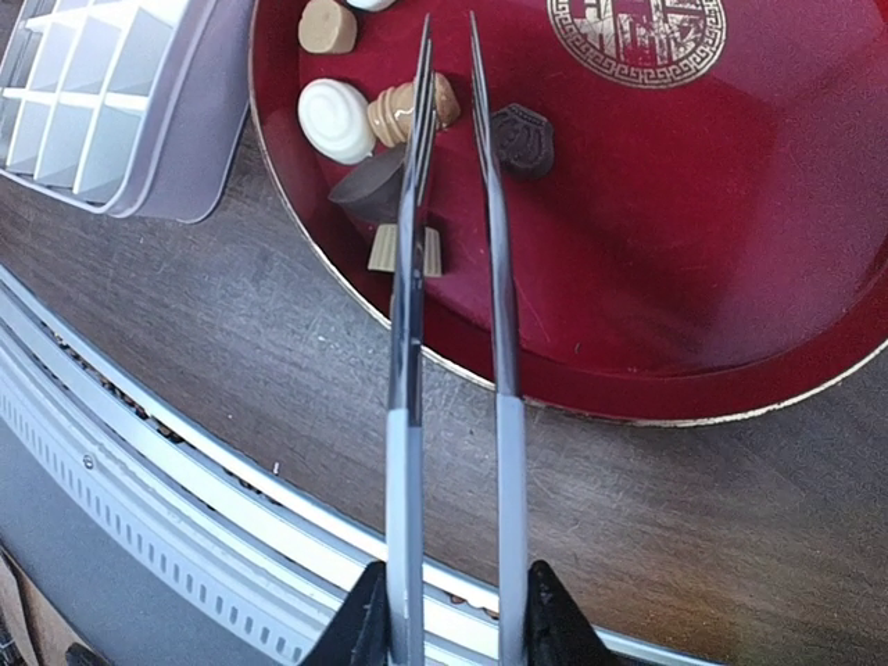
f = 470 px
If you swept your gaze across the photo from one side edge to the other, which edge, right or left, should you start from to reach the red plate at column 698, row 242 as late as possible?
left
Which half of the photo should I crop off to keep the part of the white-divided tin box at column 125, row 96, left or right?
right
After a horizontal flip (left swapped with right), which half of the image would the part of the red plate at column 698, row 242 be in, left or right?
left
